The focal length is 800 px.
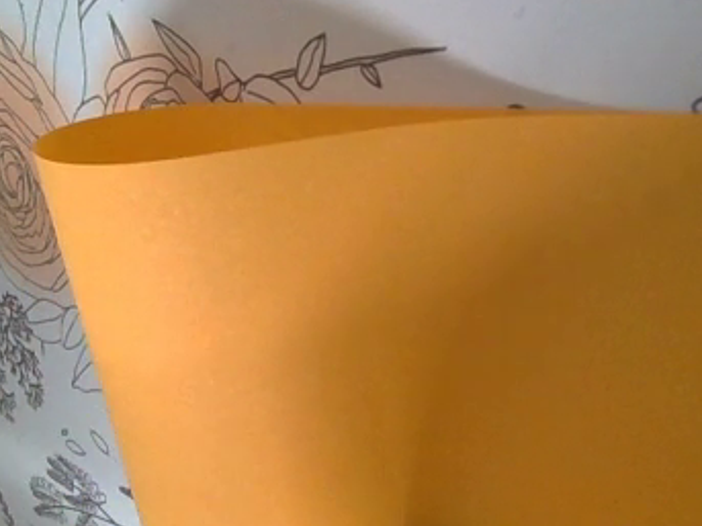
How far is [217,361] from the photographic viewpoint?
9.3cm

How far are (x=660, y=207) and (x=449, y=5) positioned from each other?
0.026 m

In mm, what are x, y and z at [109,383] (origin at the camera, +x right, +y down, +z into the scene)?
(-32, 16, 110)

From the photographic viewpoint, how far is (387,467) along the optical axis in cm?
8.6

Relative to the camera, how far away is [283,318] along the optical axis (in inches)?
3.34

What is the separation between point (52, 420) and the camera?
151mm

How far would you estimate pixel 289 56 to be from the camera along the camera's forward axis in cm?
8.4

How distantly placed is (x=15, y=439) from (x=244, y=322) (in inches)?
3.95

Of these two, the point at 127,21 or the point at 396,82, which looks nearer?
the point at 396,82

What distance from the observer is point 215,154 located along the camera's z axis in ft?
0.269

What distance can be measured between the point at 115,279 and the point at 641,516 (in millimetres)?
65

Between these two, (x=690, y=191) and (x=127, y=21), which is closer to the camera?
(x=690, y=191)

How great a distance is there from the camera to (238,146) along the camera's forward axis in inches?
3.17

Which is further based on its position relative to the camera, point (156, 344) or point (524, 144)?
point (156, 344)

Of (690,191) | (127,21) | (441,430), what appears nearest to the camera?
(690,191)

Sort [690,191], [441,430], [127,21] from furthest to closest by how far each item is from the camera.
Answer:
[127,21]
[441,430]
[690,191]

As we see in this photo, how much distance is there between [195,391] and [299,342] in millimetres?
20

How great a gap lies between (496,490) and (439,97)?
39 mm

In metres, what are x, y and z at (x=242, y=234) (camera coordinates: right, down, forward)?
(-0.011, -0.003, 0.083)

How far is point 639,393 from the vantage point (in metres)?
0.064

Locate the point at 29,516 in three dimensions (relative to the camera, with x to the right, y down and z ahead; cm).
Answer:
(-6.8, 5.4, 17.4)

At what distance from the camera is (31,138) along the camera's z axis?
4.93 inches

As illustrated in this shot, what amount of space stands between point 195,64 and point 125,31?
1.3 centimetres
